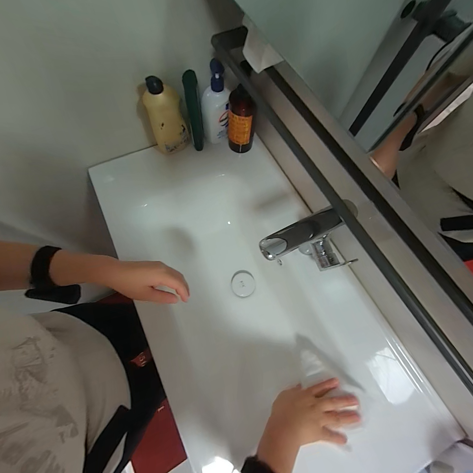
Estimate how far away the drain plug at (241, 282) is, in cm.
62.3
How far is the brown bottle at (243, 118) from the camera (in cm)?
56.3
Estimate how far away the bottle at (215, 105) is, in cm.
54.2
